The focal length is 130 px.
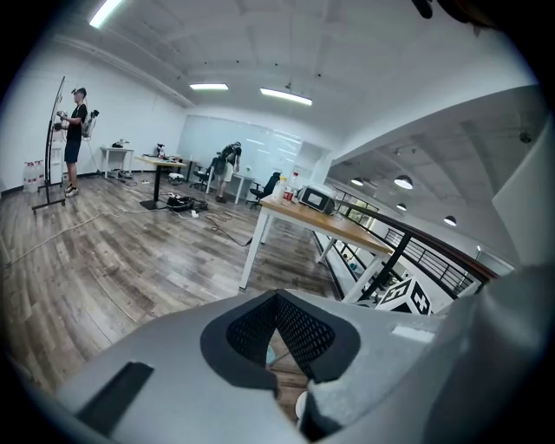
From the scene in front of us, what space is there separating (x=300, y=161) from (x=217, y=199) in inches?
121.34

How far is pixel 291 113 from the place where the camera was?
3.381m

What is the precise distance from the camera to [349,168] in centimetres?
522.4

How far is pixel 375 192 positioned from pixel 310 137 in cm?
418.9

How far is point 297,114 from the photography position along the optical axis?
132.60 inches

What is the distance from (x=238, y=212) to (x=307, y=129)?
3273 mm

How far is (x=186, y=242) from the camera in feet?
4.231

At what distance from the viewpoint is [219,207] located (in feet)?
8.731

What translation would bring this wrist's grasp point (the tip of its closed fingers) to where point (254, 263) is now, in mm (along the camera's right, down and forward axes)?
(-270, 393, 1305)

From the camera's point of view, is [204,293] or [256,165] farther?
[256,165]

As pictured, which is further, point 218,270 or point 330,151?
point 330,151

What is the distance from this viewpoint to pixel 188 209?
6.688 ft

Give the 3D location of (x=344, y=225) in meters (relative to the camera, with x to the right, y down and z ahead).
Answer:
(0.552, 0.014, 1.016)

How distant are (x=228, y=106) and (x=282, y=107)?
1.861m

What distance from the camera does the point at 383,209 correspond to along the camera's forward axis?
5586mm

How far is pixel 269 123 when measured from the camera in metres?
3.570

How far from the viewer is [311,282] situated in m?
1.425

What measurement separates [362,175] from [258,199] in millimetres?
4819

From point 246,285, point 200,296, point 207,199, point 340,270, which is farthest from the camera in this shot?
point 207,199

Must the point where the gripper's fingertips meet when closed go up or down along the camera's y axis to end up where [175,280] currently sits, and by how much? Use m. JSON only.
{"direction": "down", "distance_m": 0.396}

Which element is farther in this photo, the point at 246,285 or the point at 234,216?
the point at 234,216

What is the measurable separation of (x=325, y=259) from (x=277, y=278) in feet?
3.587

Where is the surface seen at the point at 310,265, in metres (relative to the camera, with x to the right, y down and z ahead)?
(0.449, 0.597, 1.761)

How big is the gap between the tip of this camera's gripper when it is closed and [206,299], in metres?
1.013

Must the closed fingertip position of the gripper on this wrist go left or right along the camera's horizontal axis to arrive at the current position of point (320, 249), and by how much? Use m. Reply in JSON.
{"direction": "right", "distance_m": 0.801}

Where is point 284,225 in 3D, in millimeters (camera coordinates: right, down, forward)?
(139, 60, 3020)

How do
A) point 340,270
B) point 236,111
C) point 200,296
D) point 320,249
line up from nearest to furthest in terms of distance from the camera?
point 200,296 < point 340,270 < point 320,249 < point 236,111
